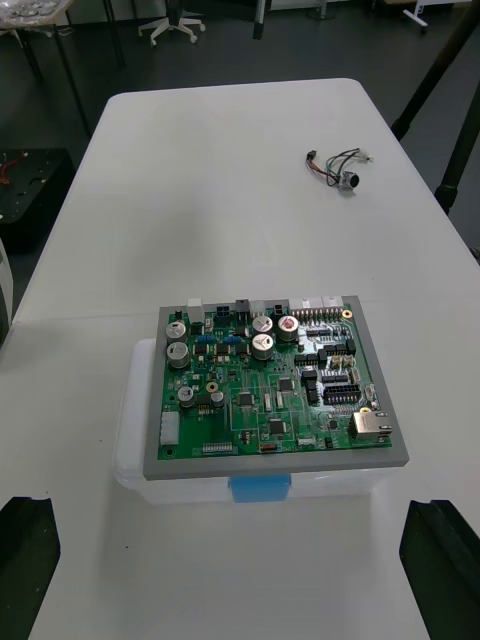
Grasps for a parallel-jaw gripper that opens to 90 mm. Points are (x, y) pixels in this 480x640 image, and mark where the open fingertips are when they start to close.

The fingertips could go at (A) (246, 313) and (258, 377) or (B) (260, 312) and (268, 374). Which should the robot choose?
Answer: B

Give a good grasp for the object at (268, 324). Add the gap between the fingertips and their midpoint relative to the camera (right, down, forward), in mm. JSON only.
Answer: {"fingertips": [[256, 370], [269, 315]], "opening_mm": 59, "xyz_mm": [25, 18, 341]}

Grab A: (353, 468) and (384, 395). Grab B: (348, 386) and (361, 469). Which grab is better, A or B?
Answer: B

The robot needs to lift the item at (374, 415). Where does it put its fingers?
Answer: [[363, 398], [376, 454]]

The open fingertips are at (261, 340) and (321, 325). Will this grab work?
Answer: No

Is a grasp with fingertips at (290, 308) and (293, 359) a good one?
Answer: Yes

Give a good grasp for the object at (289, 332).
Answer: [[288, 313], [293, 353]]

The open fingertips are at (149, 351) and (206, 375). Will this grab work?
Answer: Yes

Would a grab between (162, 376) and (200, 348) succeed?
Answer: Yes

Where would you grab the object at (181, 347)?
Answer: [[150, 367], [209, 351]]

